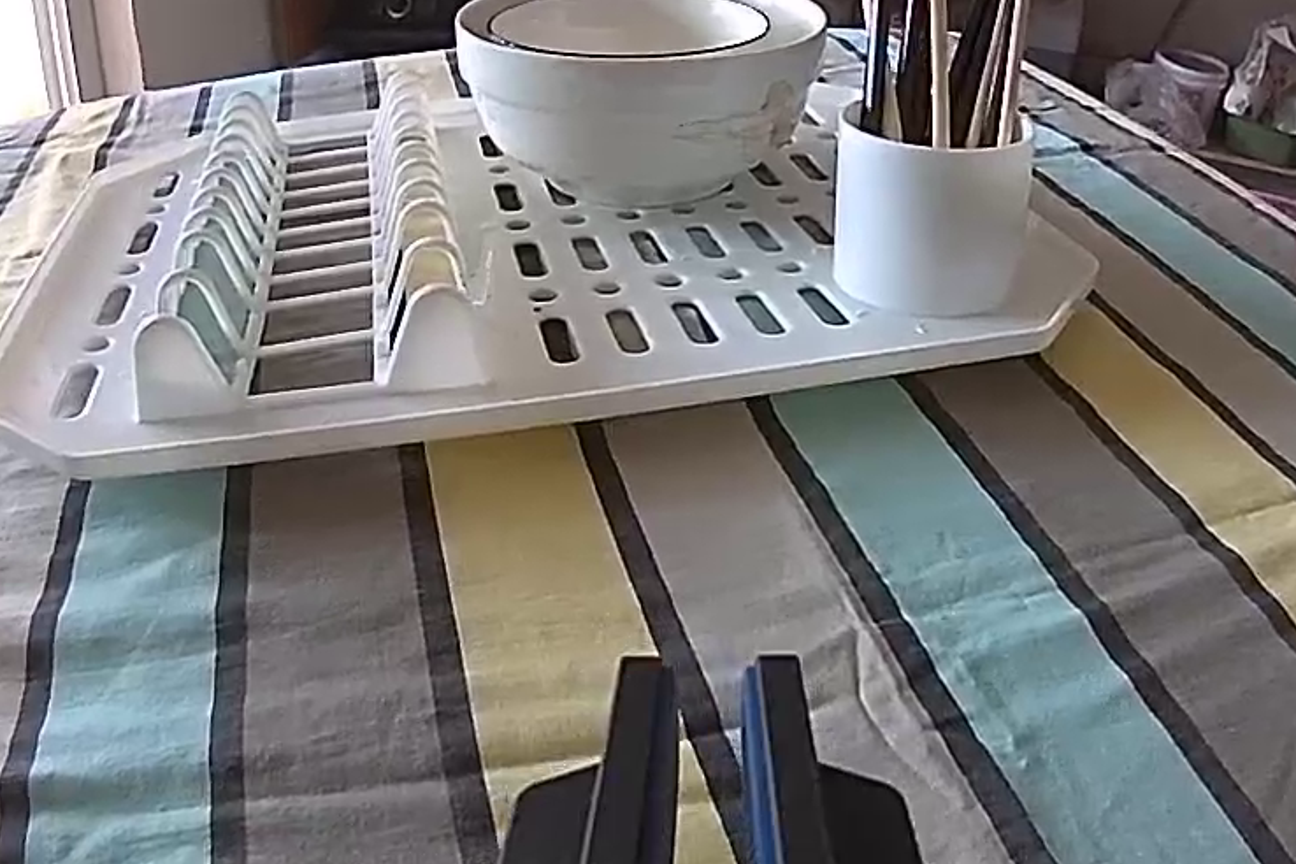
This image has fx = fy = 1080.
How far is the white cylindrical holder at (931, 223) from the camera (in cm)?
36.9
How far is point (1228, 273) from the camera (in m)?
0.43
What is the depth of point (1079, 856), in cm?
19.8
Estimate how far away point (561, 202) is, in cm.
44.8
